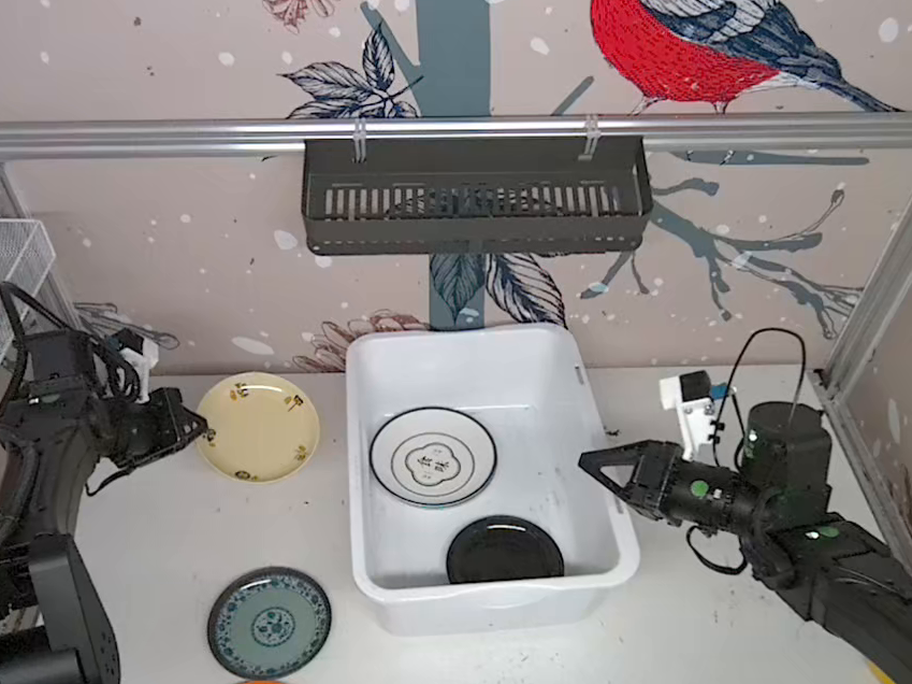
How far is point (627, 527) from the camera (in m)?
0.885
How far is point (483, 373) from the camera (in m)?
1.129
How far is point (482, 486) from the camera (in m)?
1.072
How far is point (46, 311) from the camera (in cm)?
84.9
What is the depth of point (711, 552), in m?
0.728
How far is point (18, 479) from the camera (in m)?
0.604
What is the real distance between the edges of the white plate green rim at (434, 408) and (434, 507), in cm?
16.0
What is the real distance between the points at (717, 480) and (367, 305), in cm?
63.5
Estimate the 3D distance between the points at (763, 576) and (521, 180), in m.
0.569
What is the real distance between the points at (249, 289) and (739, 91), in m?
0.693
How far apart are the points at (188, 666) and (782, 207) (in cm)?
96.7
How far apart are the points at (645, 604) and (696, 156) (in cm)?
57.3
